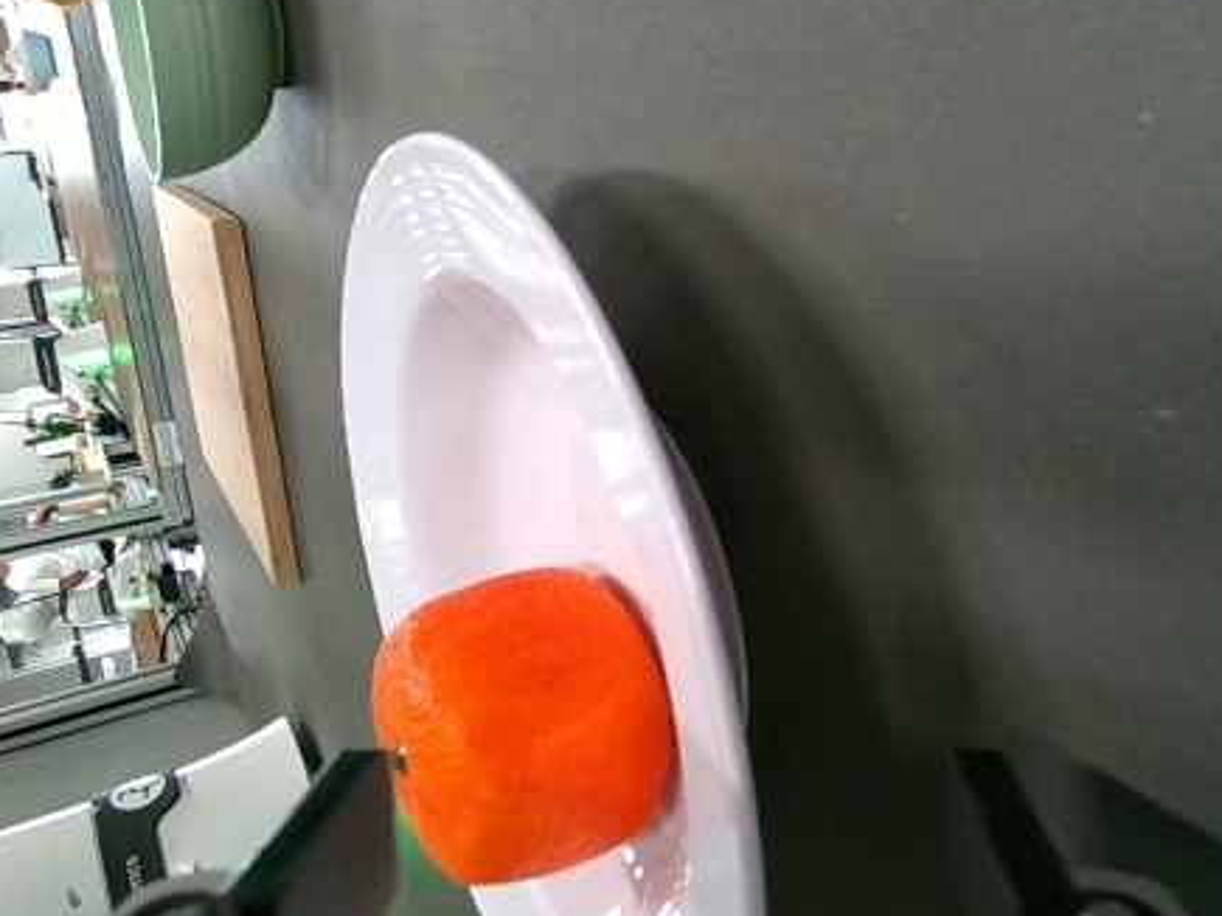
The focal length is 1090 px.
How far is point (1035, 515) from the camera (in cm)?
14.6
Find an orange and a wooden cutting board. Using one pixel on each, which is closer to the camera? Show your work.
Orange: at (521, 689), depth ≈ 21.9 cm
Wooden cutting board: at (200, 234), depth ≈ 66.9 cm
Comparison: 21.9 < 66.9
Answer: orange
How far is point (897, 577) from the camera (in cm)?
17.2
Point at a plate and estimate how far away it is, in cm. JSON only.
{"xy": [507, 450], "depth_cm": 27.6}
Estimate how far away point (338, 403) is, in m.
0.50
